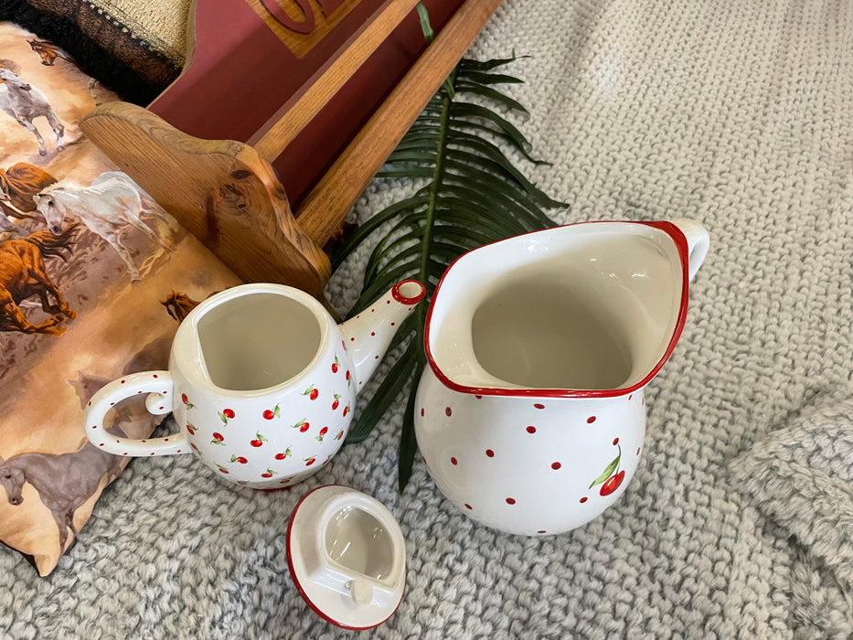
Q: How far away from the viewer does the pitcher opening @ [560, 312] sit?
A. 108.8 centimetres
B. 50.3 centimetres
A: B.
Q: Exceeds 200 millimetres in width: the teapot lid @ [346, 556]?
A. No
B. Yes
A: A.
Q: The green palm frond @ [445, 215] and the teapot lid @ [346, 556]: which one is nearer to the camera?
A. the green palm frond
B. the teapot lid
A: B.
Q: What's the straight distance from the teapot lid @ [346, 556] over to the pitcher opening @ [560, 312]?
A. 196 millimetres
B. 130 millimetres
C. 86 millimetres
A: A.
